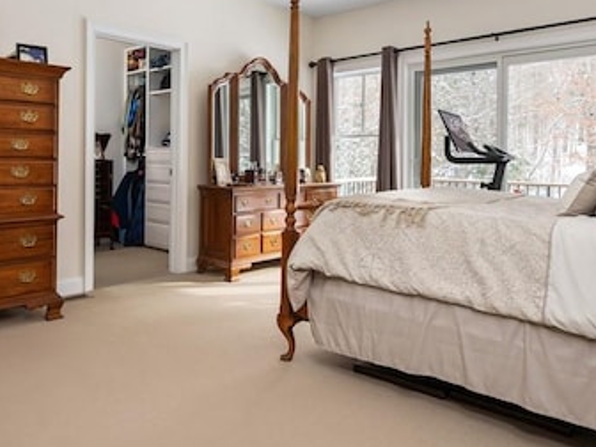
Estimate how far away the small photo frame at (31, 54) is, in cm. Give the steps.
Edge pixels: (15, 51), (48, 55)
True size ~ 22.9 cm
Size in pixels = sqrt((48 - 15)**2 + (55 - 51)**2) = 33 px
Focal length ~ 540 px
Distance = focal length * true size / size in pixels = 540 * 22.9 / 33 = 374.7 cm
